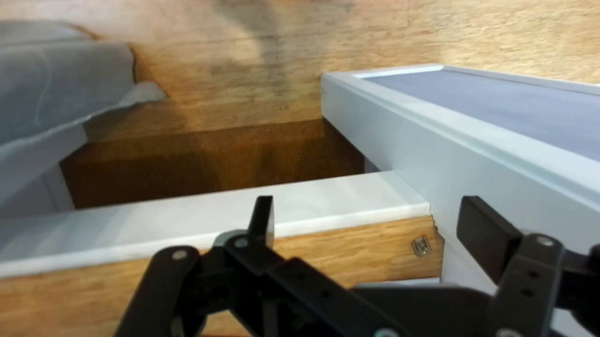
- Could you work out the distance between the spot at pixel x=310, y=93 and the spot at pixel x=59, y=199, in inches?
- 33.9 in
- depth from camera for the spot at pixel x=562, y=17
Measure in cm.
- 119.3 cm
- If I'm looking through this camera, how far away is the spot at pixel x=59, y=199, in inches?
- 42.4 in
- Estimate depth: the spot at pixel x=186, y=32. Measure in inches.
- 40.0 in
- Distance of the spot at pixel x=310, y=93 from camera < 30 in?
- no
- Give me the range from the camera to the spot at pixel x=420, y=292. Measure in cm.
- 9.5 cm
